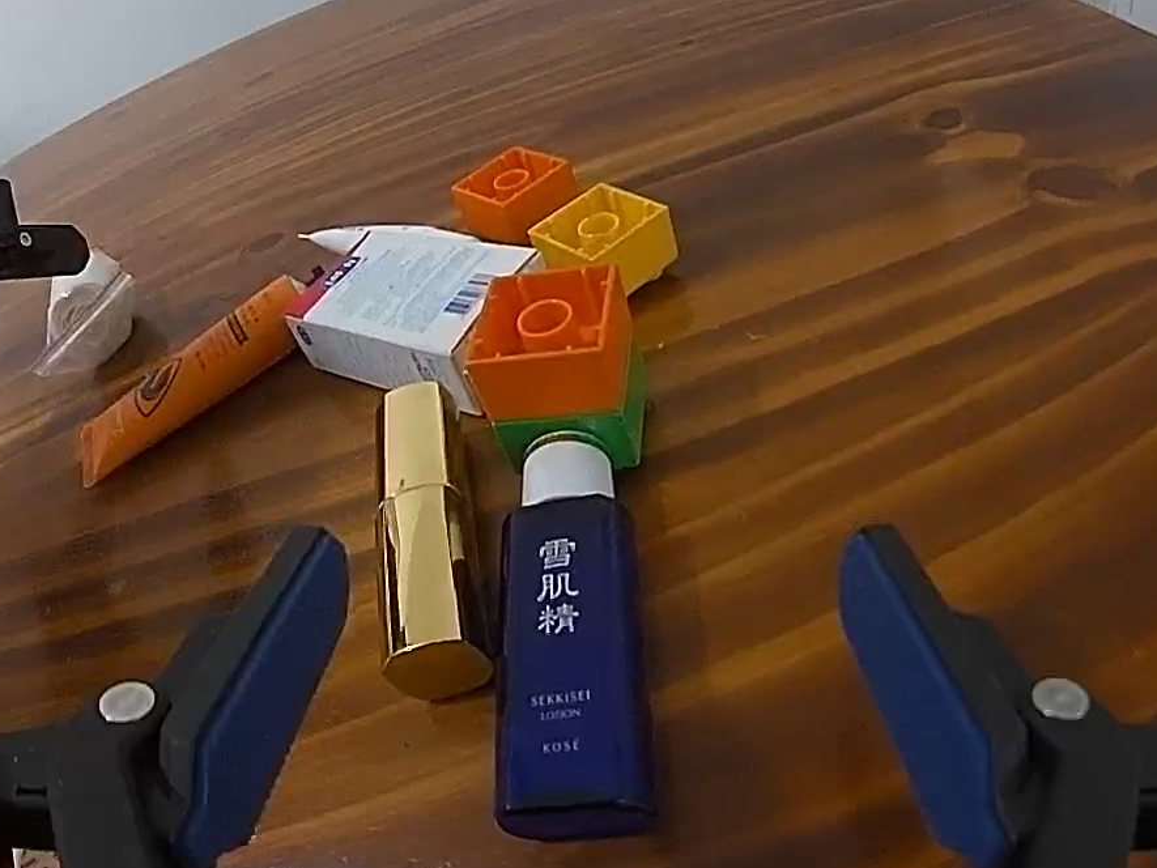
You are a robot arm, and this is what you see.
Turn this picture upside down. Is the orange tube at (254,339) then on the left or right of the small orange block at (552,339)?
Right
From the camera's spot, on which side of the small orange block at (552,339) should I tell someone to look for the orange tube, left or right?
Left
